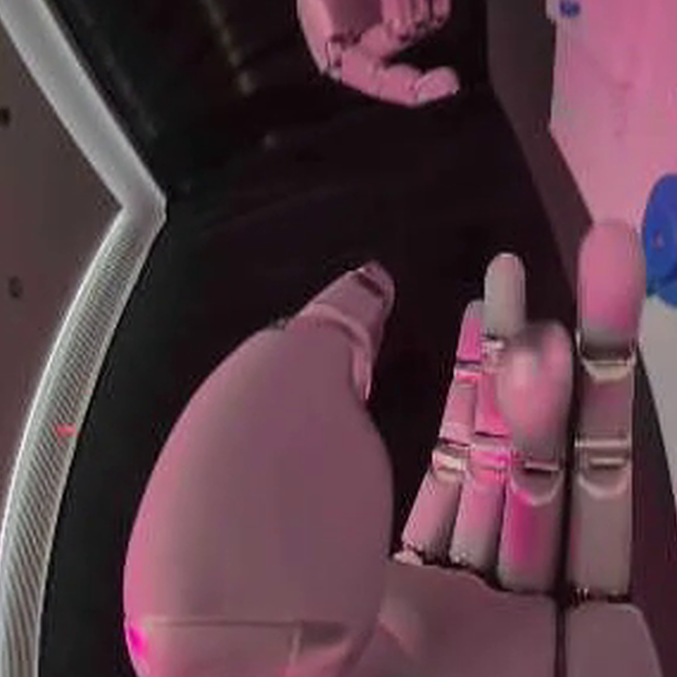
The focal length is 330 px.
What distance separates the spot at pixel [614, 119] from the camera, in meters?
0.166
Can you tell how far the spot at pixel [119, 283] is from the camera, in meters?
1.238
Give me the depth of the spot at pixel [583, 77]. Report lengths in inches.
7.9
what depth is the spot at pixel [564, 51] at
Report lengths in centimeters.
22.5
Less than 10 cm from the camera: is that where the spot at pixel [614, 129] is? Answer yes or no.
No
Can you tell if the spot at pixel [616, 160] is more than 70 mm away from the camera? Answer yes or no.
Yes
